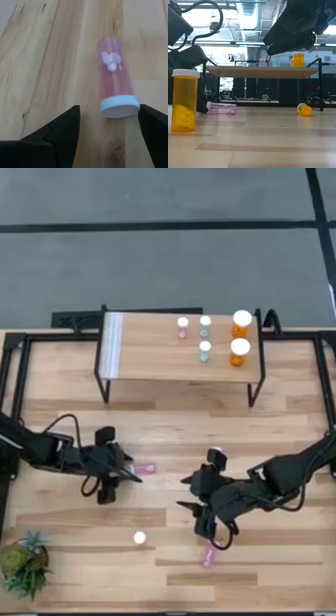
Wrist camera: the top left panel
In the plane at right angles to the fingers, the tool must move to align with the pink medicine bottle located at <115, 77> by 0.6 cm to the right and 2.0 cm up.
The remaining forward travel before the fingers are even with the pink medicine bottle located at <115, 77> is 2.1 cm.
